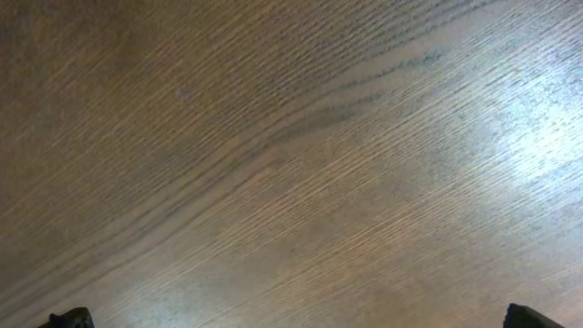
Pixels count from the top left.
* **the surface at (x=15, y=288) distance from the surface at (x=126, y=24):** 7.6 in
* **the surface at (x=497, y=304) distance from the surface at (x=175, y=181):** 9.3 in
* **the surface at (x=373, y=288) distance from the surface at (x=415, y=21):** 6.7 in
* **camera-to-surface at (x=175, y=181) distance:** 9.0 in
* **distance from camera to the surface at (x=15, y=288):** 10.2 in
